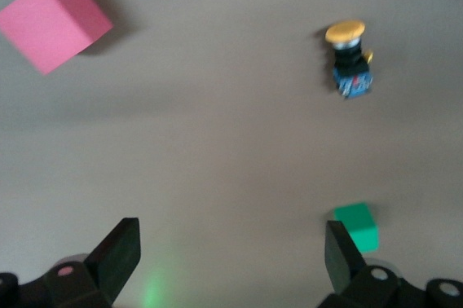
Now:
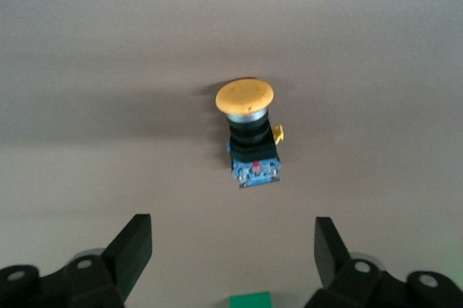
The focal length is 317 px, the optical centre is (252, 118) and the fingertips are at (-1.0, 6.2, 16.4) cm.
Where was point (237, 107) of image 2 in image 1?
[341, 37]
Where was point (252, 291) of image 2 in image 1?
[351, 202]
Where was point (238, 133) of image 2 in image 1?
[341, 57]
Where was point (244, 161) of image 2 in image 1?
[347, 78]
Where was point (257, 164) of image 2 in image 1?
[356, 79]
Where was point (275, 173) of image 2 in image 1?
[368, 86]
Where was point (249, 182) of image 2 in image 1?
[351, 95]
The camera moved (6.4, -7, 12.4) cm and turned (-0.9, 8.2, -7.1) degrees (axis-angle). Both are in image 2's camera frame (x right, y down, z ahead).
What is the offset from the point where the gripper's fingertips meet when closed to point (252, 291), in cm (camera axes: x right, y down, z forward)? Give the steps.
In image 1: (351, 202)
Lens distortion: small
With the camera's turn undone = (351, 202) rotated by (0.9, -8.2, 7.1) degrees = (293, 203)
Shift in y = 203 - 291 = -88 px
Pixels from centre = 203 - 118 = 85 px
Depth = (focal length × move down - pixels from centre × move ahead) / shift = (317 × (-7) - 85 × 12.4) / (-88) = (-2219 - 1054) / (-88) = -3273 / (-88) = 37.2 cm
Right of the camera ≈ -0.1 cm
Down from the camera ≈ 20.5 cm
Offset = (right, down, depth) - fingertips = (-0.1, 20.5, 37.2) - (-1.0, 6.2, 16.4) = (0.9, 14.3, 20.8) cm
Between the fingers? no
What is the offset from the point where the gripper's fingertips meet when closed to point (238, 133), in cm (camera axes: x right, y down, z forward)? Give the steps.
In image 1: (341, 57)
Lens distortion: small
With the camera's turn undone = (341, 57) rotated by (0.9, -8.2, 7.1) degrees = (301, 62)
Shift in y = 62 - 133 = -71 px
Pixels from centre = 62 - 118 = -56 px
Depth = (focal length × move down - pixels from centre × move ahead) / shift = (317 × (-7) - (-56) × 12.4) / (-71) = (-2219 - (-694.4)) / (-71) = -1524.6 / (-71) = 21.5 cm
Right of the camera = (x - centre x) × depth / focal length = (238 - 252) × 21.5 / 317 = -0.9 cm
Down from the camera = (y - centre y) × depth / focal length = (133 - 118) × 21.5 / 317 = 1.0 cm
Offset = (right, down, depth) - fingertips = (-0.9, 1.0, 21.5) - (-1.0, 6.2, 16.4) = (0.1, -5.2, 5.1) cm
Between the fingers? no
